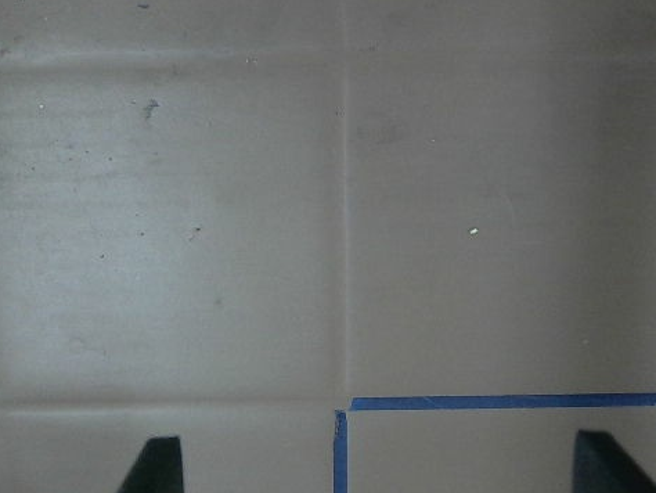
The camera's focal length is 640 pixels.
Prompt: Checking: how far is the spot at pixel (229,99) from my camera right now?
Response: 39.3 cm

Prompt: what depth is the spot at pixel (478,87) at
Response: 39.1 cm

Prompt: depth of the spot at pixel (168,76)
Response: 38.9 cm

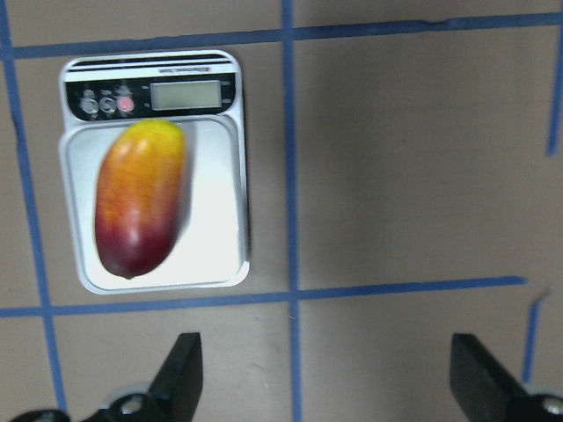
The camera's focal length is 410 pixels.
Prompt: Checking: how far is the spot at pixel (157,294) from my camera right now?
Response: 38.2 cm

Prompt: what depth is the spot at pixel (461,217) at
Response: 37.2 cm

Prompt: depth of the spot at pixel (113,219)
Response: 30.7 cm

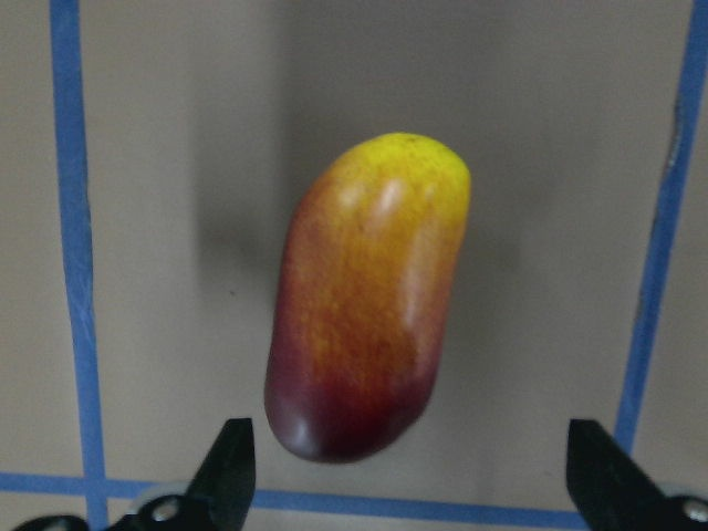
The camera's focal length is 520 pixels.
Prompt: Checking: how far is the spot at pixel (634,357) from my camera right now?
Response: 23.0 cm

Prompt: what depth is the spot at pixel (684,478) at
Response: 24.7 cm

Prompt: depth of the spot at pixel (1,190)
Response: 20.0 cm

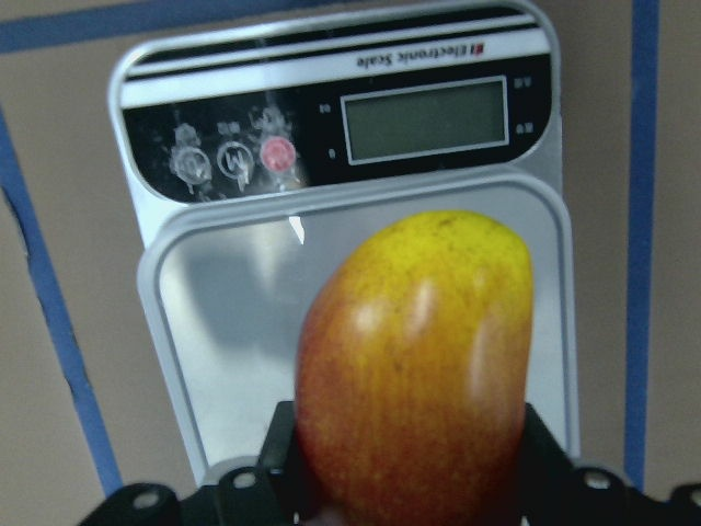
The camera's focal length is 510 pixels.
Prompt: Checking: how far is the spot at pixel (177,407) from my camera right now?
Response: 20.9 cm

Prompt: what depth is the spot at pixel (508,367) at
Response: 12.0 cm

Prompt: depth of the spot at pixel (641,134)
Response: 20.2 cm

